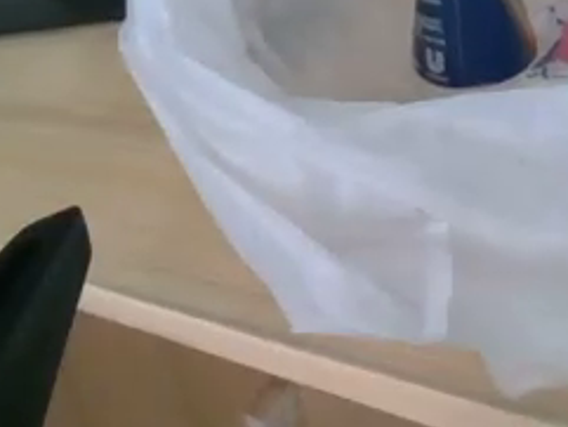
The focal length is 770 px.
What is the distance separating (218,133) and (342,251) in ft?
0.169

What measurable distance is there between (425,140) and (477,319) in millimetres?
59

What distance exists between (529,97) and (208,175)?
0.338ft

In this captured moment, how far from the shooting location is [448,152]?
0.241m

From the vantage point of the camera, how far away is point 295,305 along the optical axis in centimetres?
23.9

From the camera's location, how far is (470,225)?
230mm

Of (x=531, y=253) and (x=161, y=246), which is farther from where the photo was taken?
(x=161, y=246)

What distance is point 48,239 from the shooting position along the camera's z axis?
0.111 metres

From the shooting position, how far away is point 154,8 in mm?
241

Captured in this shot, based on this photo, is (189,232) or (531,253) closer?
(531,253)

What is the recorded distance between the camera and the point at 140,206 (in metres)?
0.380

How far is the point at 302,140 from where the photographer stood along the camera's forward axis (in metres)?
0.233

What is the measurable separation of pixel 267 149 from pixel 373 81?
14.7 centimetres

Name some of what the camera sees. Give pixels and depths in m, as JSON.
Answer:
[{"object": "white plastic shopping bag", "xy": [531, 241], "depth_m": 0.228}]

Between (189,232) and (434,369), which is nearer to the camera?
(434,369)

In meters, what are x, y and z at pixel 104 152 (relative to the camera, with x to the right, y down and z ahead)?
(-0.096, -0.032, 0.439)

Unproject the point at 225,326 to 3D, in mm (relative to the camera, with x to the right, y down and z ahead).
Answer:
(-21, 43, 293)

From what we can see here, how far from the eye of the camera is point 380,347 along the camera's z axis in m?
0.257
